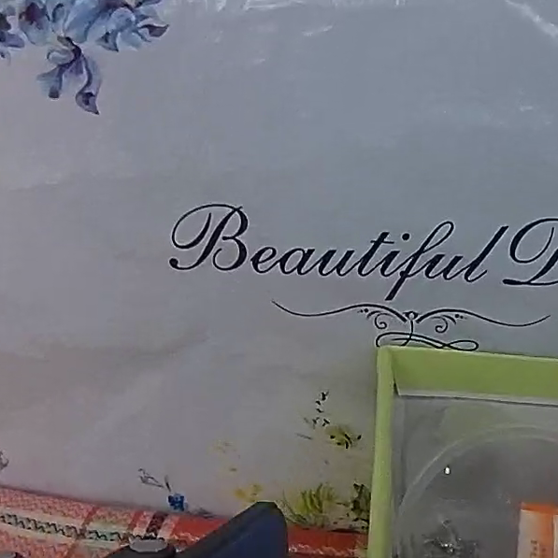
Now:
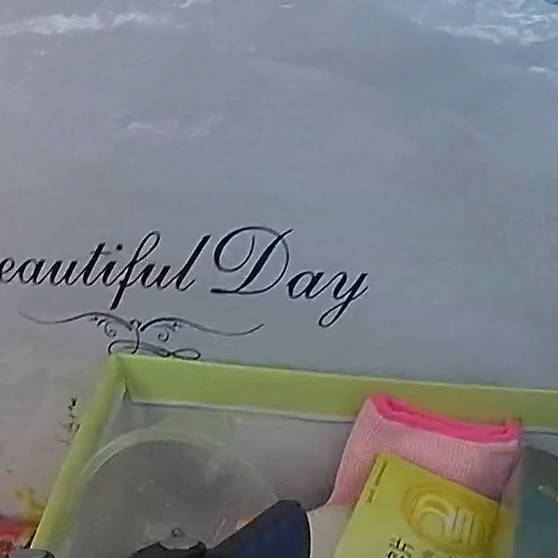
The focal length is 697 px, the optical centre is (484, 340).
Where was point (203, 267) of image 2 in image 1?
[497, 258]
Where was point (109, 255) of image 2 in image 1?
[392, 245]
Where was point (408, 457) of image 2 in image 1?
out of view
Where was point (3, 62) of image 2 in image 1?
[274, 34]
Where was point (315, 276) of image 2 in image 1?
out of view
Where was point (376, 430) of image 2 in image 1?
out of view
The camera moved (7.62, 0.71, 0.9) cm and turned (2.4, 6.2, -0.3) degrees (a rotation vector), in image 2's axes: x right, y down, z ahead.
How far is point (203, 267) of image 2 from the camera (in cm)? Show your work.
In image 1: (497, 258)
Lens distortion: too large to triangulate
Estimated depth ≈ 22.7 cm
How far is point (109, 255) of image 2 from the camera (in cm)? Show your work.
In image 1: (392, 245)
Lens distortion: too large to triangulate
Estimated depth ≈ 21.8 cm
